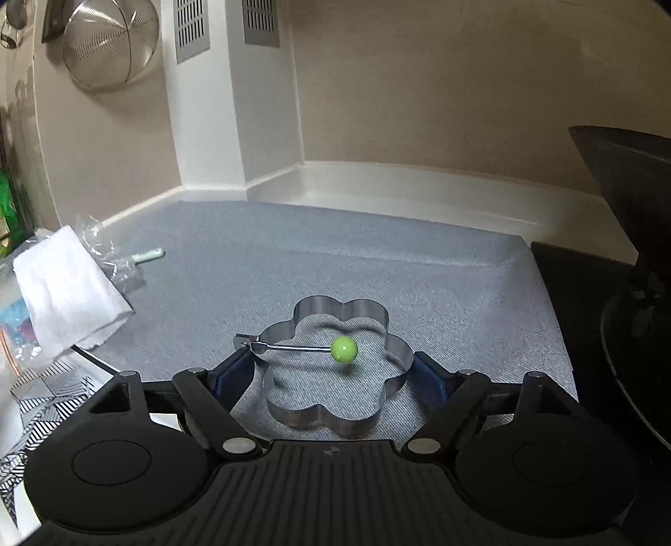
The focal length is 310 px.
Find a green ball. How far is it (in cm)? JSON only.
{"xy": [343, 347], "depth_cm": 13.8}
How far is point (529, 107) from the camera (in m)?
0.315
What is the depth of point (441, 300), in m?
0.235
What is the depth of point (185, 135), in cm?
42.0
